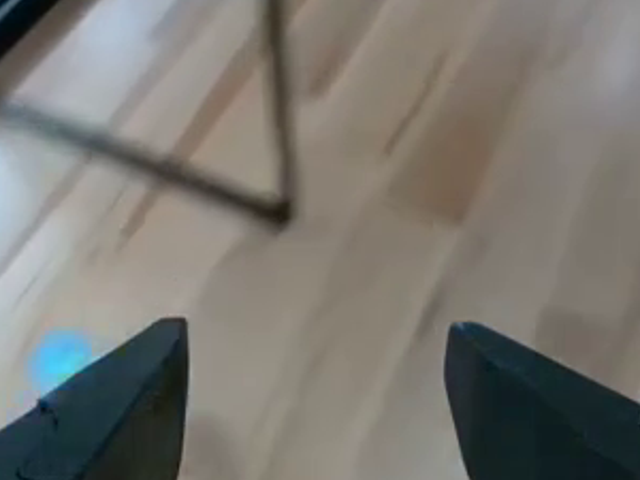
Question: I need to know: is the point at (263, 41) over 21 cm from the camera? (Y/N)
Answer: Y

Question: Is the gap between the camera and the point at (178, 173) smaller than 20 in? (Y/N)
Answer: Y

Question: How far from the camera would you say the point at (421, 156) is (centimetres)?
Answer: 33.1 cm or so.

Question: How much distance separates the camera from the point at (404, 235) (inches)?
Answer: It's roughly 12.1 in from the lens.

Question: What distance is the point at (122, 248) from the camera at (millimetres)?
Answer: I'd say 305 mm.

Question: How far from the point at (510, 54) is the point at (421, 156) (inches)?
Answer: roughly 3.3 in

